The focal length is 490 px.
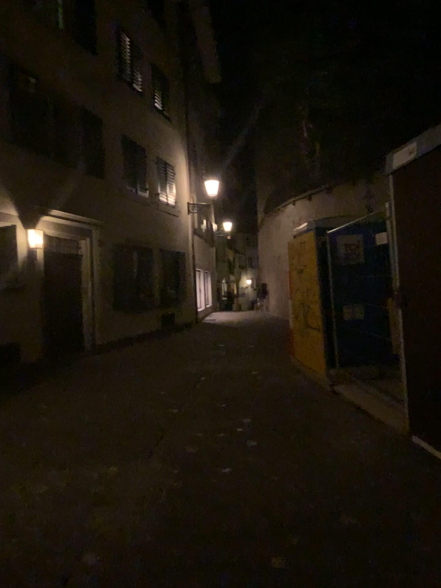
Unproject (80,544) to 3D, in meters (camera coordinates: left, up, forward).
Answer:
(0.84, -1.56, 2.98)

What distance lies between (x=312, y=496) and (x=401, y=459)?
0.98 m

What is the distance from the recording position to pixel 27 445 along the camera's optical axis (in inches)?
182

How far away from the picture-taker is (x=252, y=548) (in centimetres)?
279

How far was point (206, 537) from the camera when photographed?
2.95 m

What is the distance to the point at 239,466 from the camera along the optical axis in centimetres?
402

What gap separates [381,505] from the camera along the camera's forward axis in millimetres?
3170

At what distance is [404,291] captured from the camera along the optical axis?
13.2ft

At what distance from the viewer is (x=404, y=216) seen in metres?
3.87

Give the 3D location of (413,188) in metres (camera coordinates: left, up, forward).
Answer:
(-1.50, 0.77, 3.81)

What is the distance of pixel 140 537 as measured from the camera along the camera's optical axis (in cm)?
301

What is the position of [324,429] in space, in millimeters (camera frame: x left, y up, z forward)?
(-1036, -1409, 4879)

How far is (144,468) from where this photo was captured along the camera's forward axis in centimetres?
408

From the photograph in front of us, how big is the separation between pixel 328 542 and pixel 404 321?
1950mm
